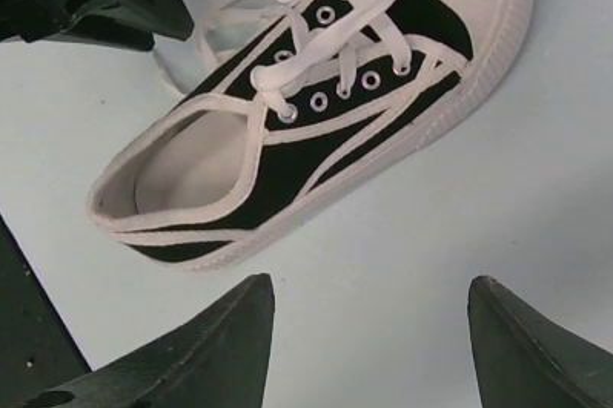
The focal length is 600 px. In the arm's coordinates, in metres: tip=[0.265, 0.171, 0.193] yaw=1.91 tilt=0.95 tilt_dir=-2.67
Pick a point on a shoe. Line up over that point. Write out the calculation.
Shoe: at (386, 46)
Spot straight below the gripper: (434, 264)
Error right in the picture: about -0.017 m
Error up in the picture: about 0.102 m
Picture right, in the arm's axes = (cos(yaw), sin(yaw)) = (cos(1.91), sin(1.91)) = (-0.333, 0.943)
Picture up, in the arm's axes = (-sin(yaw), cos(yaw)) = (-0.943, -0.333)
Move = error right * picture right + error up * picture up = -0.017 * (-0.333, 0.943) + 0.102 * (-0.943, -0.333) = (-0.091, -0.050) m
Goal = tip + move = (0.265, 0.171) + (-0.091, -0.050) = (0.174, 0.121) m
Length of the move = sqrt((-0.091)^2 + (-0.050)^2) = 0.104 m
Lined up already (within 0.02 m)? 0.104 >= 0.02, so no
